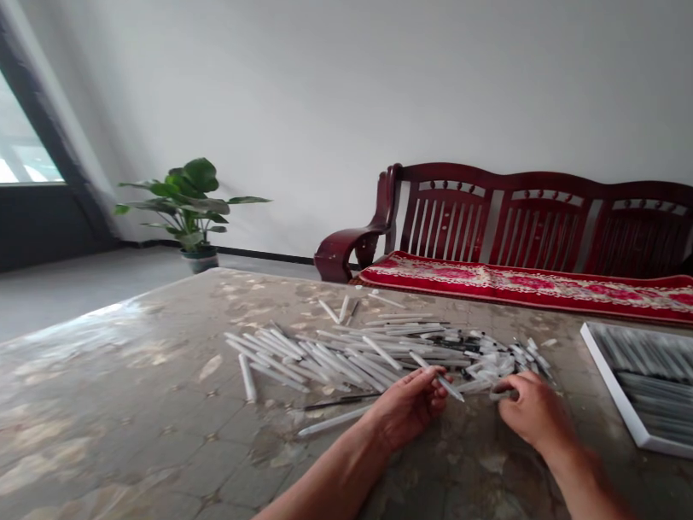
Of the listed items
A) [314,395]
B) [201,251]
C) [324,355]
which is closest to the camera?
[314,395]

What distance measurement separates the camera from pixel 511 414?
0.933ft

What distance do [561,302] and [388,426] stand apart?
2.811 feet

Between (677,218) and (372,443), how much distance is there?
1736 mm

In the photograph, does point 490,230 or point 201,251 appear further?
point 201,251

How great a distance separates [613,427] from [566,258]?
1.18 metres

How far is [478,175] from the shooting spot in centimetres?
122.4

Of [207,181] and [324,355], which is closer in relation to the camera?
[324,355]

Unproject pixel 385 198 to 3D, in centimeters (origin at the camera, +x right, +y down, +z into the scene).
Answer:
(20.1, -43.2, 144.3)

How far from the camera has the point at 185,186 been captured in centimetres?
193.6

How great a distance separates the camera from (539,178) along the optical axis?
1.10 metres

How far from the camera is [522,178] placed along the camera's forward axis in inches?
44.86

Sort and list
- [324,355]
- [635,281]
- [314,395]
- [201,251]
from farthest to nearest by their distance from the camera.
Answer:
[201,251]
[635,281]
[324,355]
[314,395]

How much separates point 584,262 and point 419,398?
1.36 metres

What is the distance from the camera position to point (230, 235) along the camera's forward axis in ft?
6.71

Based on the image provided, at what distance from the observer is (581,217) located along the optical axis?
105.7cm

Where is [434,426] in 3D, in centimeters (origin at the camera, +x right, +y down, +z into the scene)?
(11.2, 29.9, 34.2)

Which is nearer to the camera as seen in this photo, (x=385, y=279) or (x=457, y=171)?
(x=385, y=279)

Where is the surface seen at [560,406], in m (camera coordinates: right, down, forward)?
(0.259, 0.250, 0.268)

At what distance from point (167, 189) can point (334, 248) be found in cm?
111.2

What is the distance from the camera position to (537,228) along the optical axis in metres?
1.16

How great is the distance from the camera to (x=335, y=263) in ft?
3.50

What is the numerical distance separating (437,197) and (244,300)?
105.6 centimetres
